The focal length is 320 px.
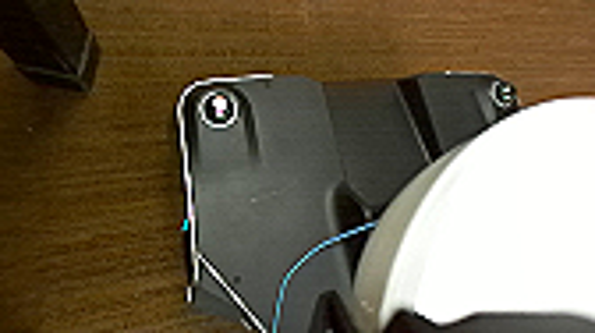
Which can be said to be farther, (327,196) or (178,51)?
(178,51)

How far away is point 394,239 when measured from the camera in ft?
0.422

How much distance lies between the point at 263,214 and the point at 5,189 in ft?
1.773

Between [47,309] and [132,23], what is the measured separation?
2.083ft

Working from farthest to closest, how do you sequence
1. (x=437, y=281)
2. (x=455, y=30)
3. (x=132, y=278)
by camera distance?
(x=455, y=30) > (x=132, y=278) > (x=437, y=281)

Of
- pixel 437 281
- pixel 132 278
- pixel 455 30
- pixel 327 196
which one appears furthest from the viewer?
pixel 455 30

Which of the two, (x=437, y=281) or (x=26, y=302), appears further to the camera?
(x=26, y=302)

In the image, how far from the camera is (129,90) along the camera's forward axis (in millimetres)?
654

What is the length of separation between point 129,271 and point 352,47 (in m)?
0.672

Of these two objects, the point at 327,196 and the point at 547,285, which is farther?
the point at 327,196

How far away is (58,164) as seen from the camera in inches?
24.63

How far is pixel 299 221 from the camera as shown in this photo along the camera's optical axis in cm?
44.7

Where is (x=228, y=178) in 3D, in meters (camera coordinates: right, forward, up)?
(-0.096, 0.446, -0.017)

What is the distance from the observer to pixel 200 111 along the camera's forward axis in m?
0.463

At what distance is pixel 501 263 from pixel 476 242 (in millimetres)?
15

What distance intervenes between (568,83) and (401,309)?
3.982ft

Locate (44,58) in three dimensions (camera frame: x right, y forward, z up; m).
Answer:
(-0.508, 0.644, 0.217)

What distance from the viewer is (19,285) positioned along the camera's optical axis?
0.593 m

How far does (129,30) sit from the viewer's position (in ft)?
2.309

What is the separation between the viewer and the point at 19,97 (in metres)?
0.641

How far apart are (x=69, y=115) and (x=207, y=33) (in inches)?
13.05

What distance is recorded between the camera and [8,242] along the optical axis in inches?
23.45

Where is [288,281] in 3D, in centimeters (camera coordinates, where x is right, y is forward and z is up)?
(-1.1, 41.7, -14.9)
